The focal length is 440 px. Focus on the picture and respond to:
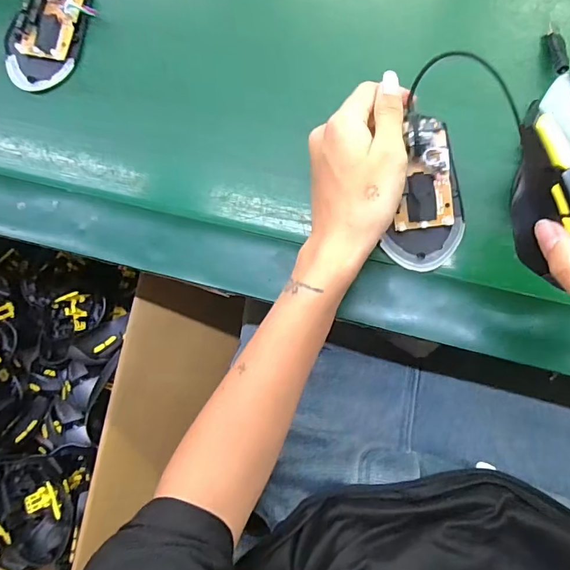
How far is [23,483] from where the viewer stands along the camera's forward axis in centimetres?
58.6

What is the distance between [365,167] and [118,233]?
219 mm

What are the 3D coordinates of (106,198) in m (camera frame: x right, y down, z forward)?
(-0.145, -0.074, 0.392)

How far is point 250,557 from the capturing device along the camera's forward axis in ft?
1.20

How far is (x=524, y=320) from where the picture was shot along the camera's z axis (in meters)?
0.29

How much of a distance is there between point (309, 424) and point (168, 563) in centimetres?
16.4

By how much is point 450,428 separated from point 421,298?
0.483ft

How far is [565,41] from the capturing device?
0.32 m

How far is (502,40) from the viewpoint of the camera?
33.6 centimetres

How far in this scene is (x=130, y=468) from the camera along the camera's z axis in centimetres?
51.7

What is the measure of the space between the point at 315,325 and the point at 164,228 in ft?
0.54

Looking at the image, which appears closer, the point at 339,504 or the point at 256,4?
the point at 339,504

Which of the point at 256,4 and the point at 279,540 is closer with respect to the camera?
the point at 279,540

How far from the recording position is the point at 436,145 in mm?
311

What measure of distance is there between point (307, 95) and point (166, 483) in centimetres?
32.1

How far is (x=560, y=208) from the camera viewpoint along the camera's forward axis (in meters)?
0.20

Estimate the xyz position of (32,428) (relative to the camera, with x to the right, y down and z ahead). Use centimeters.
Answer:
(-35.7, 20.8, 70.3)

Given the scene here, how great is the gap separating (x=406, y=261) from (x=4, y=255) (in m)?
0.64

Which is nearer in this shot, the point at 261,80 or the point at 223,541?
the point at 223,541

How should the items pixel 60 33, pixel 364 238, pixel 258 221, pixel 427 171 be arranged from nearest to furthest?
pixel 364 238 → pixel 427 171 → pixel 258 221 → pixel 60 33

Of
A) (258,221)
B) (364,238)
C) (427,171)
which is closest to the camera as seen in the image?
(364,238)

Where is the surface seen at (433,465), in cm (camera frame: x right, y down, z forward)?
(13.4, 15.8, 37.5)

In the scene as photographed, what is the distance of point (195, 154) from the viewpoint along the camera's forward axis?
0.39 m
